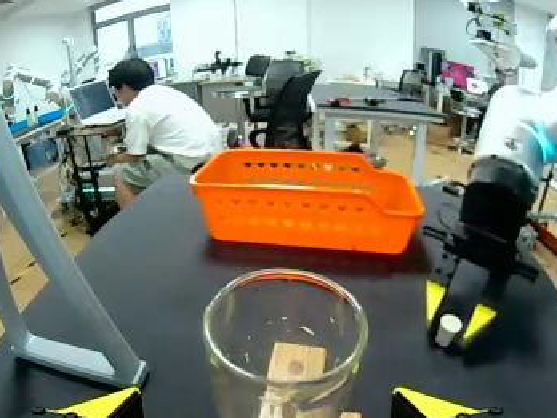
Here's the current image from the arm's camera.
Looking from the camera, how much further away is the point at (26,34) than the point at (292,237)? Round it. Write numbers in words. Three hundred fifteen centimetres.
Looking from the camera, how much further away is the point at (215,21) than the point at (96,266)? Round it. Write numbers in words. Four hundred thirty-two centimetres.
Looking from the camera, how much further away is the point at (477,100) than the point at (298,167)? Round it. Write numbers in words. Three hundred thirty-three centimetres.
